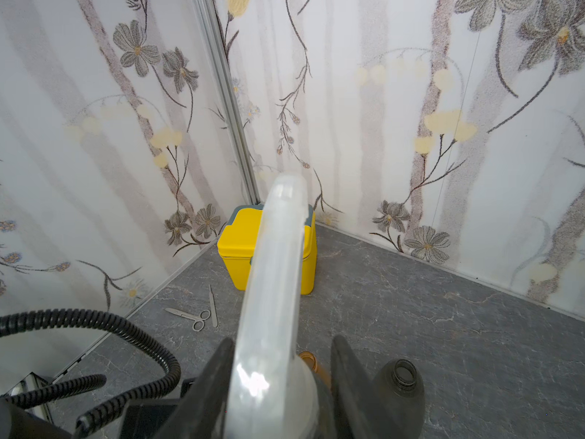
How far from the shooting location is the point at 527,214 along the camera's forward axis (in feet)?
1.61

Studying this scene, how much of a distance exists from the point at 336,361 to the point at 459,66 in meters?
0.52

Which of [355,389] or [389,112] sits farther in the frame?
[389,112]

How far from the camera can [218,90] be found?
0.72 meters

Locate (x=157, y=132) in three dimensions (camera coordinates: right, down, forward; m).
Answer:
(-0.348, -0.209, 0.614)

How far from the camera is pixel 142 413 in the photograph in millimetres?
112

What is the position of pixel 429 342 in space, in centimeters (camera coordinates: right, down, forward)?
(26.3, 22.1, 49.8)

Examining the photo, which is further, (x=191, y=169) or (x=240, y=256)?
(x=191, y=169)

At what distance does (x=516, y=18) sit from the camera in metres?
0.37

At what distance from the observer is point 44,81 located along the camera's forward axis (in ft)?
1.41

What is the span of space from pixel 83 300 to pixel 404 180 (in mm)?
816

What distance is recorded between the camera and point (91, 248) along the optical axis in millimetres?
565

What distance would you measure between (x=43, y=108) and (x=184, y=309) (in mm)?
486

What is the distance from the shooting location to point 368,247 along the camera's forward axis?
0.69 m

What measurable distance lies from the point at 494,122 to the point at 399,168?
180 mm

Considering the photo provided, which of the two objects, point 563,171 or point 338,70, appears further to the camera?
point 338,70

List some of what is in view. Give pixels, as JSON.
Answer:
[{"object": "nozzle", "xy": [276, 265]}, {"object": "amber bottle", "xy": [310, 360]}]

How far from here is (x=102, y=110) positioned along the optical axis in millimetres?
511
